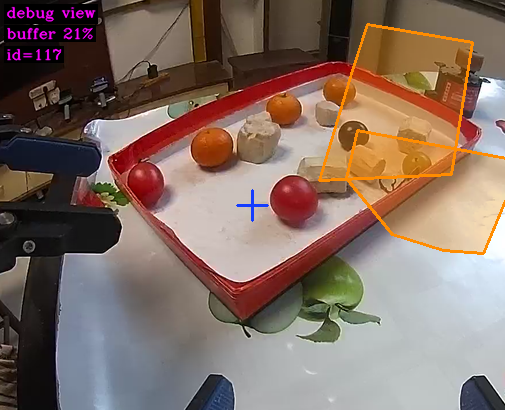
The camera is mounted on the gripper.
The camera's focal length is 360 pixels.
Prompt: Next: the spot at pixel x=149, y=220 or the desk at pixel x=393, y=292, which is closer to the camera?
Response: the desk at pixel x=393, y=292

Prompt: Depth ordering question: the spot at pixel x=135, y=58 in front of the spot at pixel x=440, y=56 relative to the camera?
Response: no

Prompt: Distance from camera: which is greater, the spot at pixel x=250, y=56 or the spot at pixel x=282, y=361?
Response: the spot at pixel x=250, y=56

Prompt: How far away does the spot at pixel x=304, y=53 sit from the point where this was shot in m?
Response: about 1.630m

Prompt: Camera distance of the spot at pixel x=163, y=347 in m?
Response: about 0.186m

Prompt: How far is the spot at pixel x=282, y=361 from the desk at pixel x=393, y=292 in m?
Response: about 0.080m

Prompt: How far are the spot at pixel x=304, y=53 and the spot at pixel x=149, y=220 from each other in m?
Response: about 1.606m

